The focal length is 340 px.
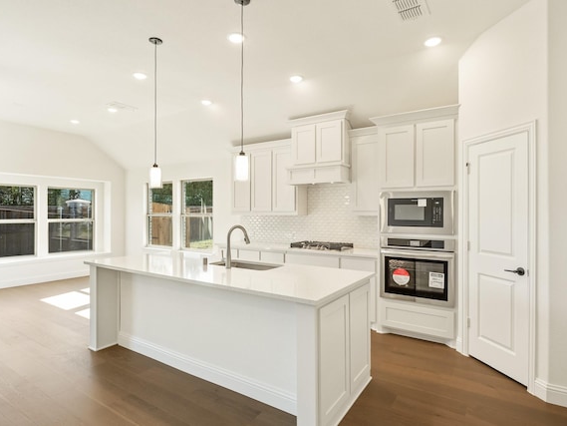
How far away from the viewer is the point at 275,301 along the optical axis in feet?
8.20

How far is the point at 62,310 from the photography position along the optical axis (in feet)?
15.7

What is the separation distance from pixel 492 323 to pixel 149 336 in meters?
3.24

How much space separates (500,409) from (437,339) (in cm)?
125

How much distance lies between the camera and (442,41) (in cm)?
325

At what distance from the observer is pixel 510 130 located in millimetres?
2905

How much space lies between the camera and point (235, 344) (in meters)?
2.70

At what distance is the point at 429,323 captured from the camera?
3745 millimetres

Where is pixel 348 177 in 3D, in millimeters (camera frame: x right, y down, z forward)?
(873, -486, 4598)

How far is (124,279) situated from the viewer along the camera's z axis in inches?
139

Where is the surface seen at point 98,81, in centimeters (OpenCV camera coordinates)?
(-231, -164, 413)

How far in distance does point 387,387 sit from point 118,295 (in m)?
2.80

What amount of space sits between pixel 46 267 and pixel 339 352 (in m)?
6.71

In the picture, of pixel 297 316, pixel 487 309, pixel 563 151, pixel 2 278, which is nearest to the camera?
pixel 297 316

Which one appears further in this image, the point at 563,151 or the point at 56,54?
the point at 56,54

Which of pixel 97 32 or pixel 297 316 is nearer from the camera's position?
pixel 297 316

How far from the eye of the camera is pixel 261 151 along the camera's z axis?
5.39 meters

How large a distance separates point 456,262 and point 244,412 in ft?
8.47

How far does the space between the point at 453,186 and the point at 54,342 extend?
15.3 feet

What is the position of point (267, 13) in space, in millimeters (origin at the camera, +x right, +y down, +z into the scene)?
(-132, -1617, 2732)

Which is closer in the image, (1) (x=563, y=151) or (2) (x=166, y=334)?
(1) (x=563, y=151)

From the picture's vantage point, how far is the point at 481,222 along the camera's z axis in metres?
3.24

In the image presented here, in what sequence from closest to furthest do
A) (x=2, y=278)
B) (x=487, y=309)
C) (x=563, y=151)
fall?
(x=563, y=151) → (x=487, y=309) → (x=2, y=278)
